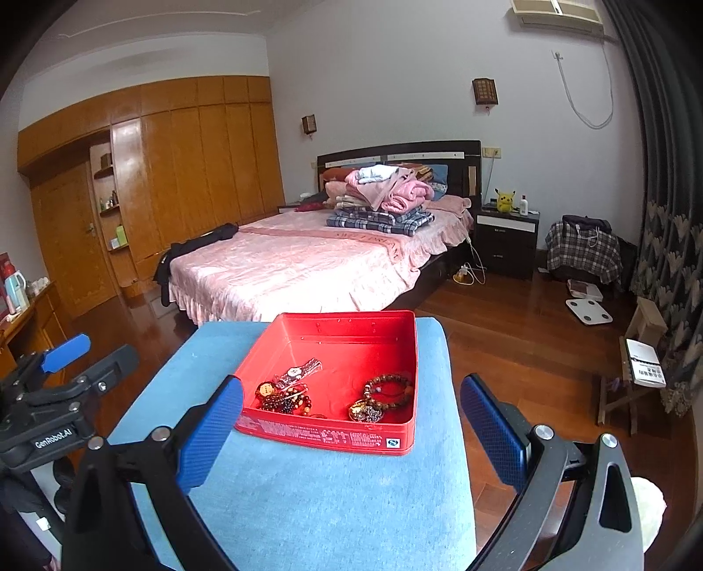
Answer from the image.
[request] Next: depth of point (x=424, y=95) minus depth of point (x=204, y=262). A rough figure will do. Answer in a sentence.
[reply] With point (x=204, y=262) set to zero depth, point (x=424, y=95) sits at 0.6 m.
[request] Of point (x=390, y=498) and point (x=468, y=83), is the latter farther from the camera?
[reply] yes
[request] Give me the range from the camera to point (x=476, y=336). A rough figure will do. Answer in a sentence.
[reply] In camera coordinates, point (x=476, y=336) has a depth of 1.2 m.
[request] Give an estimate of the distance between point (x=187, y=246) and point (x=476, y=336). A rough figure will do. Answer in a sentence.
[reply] The straight-line distance between point (x=187, y=246) and point (x=476, y=336) is 1.9 m.
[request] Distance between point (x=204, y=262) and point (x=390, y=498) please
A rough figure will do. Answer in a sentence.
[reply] The vector from point (x=204, y=262) to point (x=390, y=498) has a length of 1.4 m.
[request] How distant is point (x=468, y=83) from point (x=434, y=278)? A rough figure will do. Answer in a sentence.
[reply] Between point (x=434, y=278) and point (x=468, y=83), the distance is 1.8 m.
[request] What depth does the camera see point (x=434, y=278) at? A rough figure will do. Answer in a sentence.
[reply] Point (x=434, y=278) sits 1.7 m from the camera.
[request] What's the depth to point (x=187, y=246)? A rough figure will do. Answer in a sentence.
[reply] Point (x=187, y=246) has a depth from the camera of 1.6 m.
